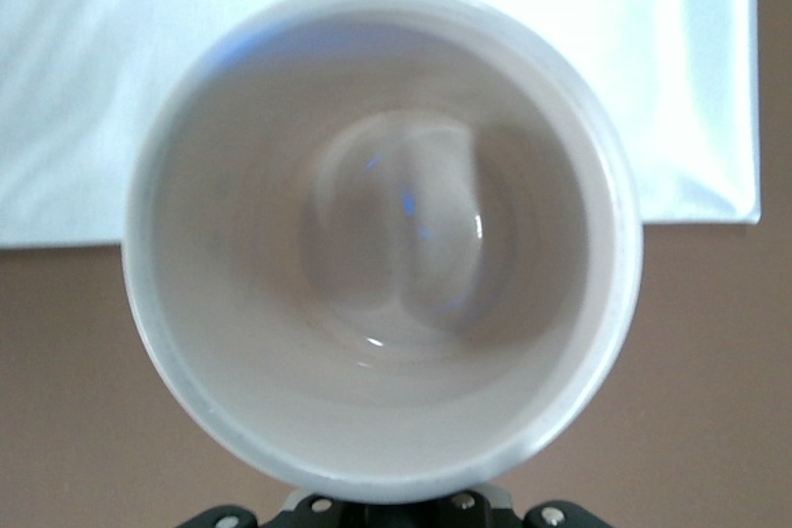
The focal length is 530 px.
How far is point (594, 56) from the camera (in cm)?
27.8
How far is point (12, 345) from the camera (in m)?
0.25
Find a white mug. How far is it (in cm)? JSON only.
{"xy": [380, 246], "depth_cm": 17.0}
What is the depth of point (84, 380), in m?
0.25
